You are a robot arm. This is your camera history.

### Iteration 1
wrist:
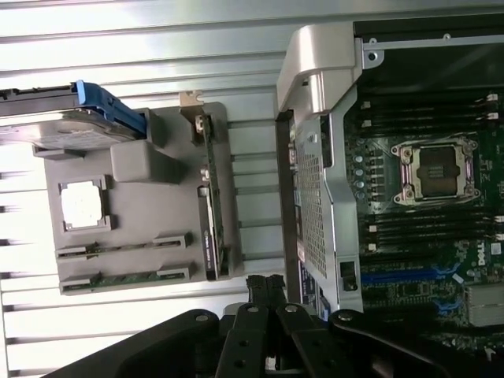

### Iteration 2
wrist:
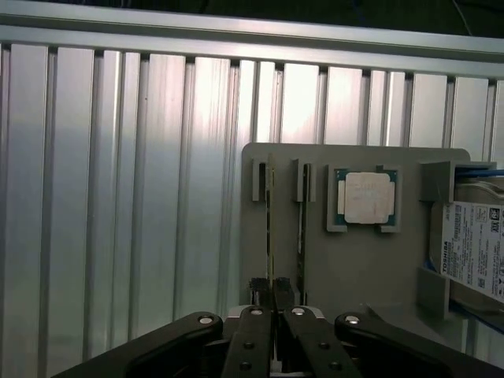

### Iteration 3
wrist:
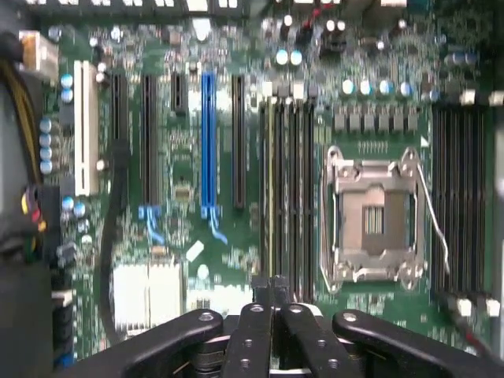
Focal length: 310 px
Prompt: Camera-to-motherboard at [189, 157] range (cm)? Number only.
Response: 21.6

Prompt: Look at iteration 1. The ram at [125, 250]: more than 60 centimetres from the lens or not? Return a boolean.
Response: false

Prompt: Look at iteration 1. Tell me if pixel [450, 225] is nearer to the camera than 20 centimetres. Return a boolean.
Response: false

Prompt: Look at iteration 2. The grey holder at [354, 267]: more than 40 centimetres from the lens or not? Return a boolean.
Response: false

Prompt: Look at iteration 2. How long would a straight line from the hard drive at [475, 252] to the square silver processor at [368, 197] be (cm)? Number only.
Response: 8.4

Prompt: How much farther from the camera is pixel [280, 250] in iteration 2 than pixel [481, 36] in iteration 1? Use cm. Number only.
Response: 6.7

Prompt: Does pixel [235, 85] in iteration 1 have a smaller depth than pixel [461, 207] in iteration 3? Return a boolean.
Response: false

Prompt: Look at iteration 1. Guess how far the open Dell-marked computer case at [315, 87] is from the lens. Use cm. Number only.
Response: 21.0

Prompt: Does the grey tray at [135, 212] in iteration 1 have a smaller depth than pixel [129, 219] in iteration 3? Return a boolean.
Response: false

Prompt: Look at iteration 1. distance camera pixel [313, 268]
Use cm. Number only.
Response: 27.8

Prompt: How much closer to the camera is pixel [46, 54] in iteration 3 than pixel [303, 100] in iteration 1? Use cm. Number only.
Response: 8.8

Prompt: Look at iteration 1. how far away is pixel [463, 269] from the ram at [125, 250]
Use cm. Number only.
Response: 39.5

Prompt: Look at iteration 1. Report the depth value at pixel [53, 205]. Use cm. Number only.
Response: 36.0

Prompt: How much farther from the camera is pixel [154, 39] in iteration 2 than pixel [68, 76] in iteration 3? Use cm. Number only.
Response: 6.8

